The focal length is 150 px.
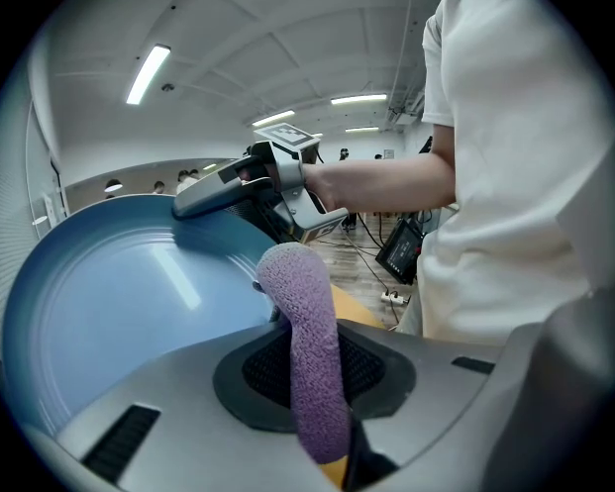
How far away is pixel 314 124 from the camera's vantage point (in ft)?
16.778

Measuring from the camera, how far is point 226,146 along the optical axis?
150.52 inches

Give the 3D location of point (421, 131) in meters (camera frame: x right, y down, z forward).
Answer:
(3.850, -3.910, 3.547)

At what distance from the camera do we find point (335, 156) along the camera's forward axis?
19.045 ft

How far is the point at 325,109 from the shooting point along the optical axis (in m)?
3.971

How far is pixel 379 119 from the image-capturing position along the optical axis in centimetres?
416.8

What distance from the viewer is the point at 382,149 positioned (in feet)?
17.321

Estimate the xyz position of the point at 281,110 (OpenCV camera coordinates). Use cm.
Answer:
(-85.3, -444.1, 385.0)

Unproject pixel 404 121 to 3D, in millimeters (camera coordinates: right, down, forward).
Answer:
(3202, -4148, 3538)

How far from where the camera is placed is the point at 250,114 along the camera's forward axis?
12.258 ft

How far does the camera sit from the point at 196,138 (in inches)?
114.23

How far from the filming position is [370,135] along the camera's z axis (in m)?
5.076
